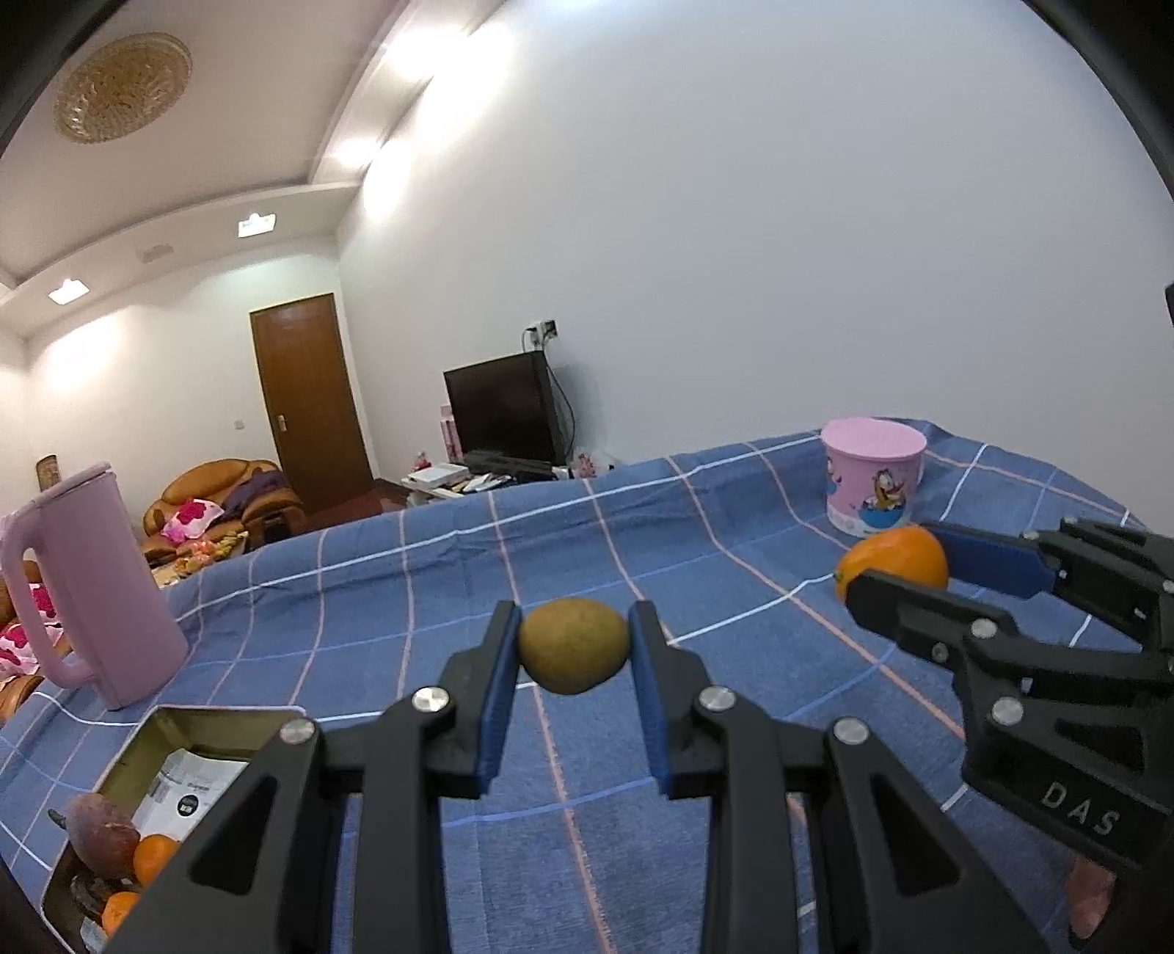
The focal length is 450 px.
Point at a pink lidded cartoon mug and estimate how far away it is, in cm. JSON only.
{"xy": [872, 474], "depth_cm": 30.7}
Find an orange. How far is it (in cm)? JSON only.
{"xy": [892, 561], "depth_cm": 10.9}
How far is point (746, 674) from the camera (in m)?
0.225
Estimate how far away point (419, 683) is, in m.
0.265
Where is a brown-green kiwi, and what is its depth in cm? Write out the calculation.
Position in the image: (573, 644)
Edge pixels: (574, 597), (574, 695)
Size in pixels = 695 - 597 = 98 px
True size ≈ 2.4 cm
Distance = focal length * true size / size in pixels = 450 * 2.4 / 98 = 11.0 cm
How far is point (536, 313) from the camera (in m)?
1.695
